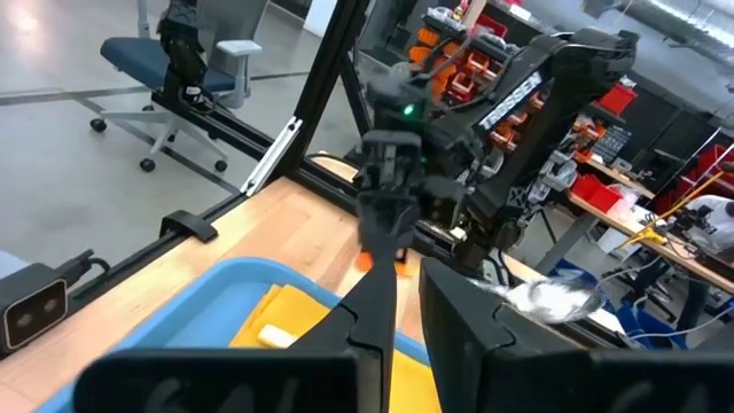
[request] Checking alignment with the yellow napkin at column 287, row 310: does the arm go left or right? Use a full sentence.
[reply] To grasp the yellow napkin at column 287, row 310, the jaws have to slide left.
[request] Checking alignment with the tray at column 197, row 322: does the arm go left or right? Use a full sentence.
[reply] To grasp the tray at column 197, row 322, the jaws have to slide left.
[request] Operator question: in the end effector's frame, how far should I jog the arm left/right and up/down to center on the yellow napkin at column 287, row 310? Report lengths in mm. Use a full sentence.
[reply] The alignment correction needed for the yellow napkin at column 287, row 310 in gripper coordinates is 99 millimetres to the left and 188 millimetres down.
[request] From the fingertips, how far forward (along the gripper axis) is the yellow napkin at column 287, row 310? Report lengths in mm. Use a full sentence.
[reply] Moving straight along its axis, the tool tip reaches the level of the yellow napkin at column 287, row 310 after 240 millimetres.
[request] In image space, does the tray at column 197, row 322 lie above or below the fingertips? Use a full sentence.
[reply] The tray at column 197, row 322 appears below the fingertips in the image.
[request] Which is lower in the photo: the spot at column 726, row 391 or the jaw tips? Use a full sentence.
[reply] The spot at column 726, row 391 is lower in the photo.
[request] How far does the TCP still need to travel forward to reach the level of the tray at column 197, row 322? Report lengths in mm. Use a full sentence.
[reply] To be level with the tray at column 197, row 322, the gripper must still advance 194 millimetres.
